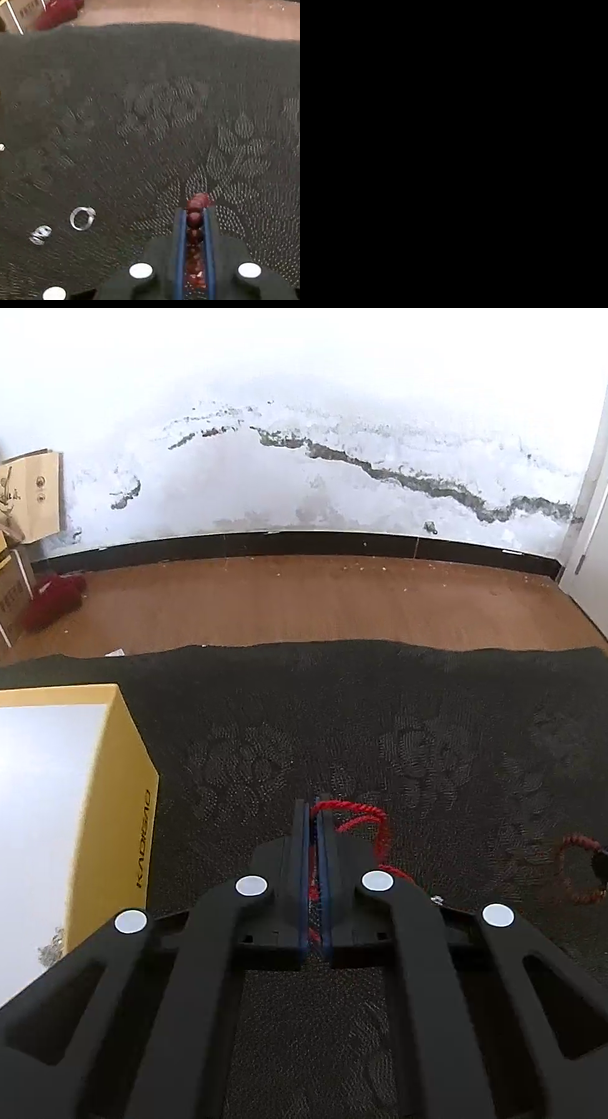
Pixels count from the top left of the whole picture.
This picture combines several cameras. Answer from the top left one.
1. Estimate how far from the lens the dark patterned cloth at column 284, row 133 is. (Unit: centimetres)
23.2 centimetres
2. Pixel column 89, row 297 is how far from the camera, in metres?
0.076 metres
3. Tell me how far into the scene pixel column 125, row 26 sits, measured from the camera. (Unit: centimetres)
38.3 centimetres
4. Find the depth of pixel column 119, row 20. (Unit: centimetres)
127.7 centimetres
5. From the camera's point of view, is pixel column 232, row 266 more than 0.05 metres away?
yes
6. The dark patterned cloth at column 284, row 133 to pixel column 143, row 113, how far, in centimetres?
13.6 centimetres
